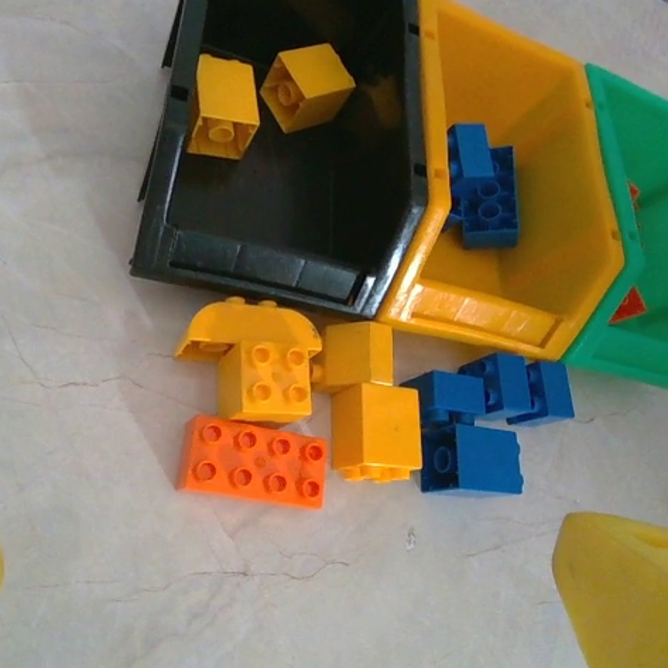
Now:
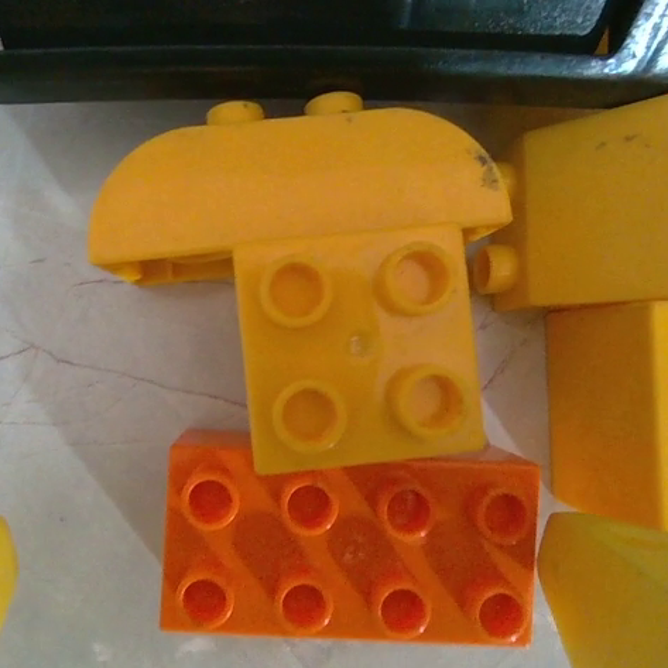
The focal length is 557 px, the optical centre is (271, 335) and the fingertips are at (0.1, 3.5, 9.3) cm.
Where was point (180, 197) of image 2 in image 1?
[221, 322]
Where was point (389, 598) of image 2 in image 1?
[273, 477]
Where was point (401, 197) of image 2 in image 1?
[290, 335]
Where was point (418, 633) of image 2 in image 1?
[283, 492]
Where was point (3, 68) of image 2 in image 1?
[164, 271]
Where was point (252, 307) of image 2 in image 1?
[247, 357]
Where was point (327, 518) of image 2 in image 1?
[254, 445]
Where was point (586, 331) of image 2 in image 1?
[344, 398]
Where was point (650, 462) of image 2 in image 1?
[360, 438]
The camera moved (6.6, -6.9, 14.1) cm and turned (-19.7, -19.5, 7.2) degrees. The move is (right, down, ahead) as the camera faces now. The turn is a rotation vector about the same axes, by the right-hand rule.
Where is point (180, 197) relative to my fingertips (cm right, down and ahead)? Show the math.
Same point in image 1: (221, 322)
Lens distortion: small
Without the rotation = (221, 322) rotated by (19.7, 19.5, -7.2) degrees = (404, 110)
Disparity in x = 404 - 180 = 224 px
Pixels from centre = 404 - 271 = 133 px
Depth = (focal length · move right - pixels from centre · move ahead) / disparity = (557 · 6.6 - 133 · 14.1) / 224 = (3676.2 - 1875.3) / 224 = 1800.9 / 224 = 8.0 cm
Right of the camera = (x - centre x) · depth / focal length = (180 - 271) · 8.0 / 557 = -1.3 cm
Down from the camera = (y - centre y) · depth / focal length = (197 - 335) · 8.0 / 557 = -2.0 cm
Offset = (right, down, depth) - fingertips = (-1.3, -2.0, 8.0) - (0.1, 3.5, 9.3) = (-1.4, -5.5, -1.3) cm
Would closing now pinch that exact spot? no
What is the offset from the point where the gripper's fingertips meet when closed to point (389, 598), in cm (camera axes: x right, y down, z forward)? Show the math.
Same point in image 1: (273, 477)
Lens distortion: small
Without the rotation = (273, 477) rotated by (19.7, 19.5, -7.2) degrees = (476, 270)
Disparity in y = 270 - 598 = -328 px
Pixels from centre = 270 - 335 = -65 px
Depth = (focal length · move down - pixels from centre · move ahead) / disparity = (557 · (-6.9) - (-65) · 14.1) / (-328) = (-3843.3 - (-916.5)) / (-328) = -2926.8 / (-328) = 8.9 cm
Right of the camera = (x - centre x) · depth / focal length = (389 - 271) · 8.9 / 557 = 1.9 cm
Down from the camera = (y - centre y) · depth / focal length = (598 - 335) · 8.9 / 557 = 4.2 cm
Offset = (right, down, depth) - fingertips = (1.9, 4.2, 8.9) - (0.1, 3.5, 9.3) = (1.8, 0.7, -0.4) cm
Would closing now pinch that exact spot? yes
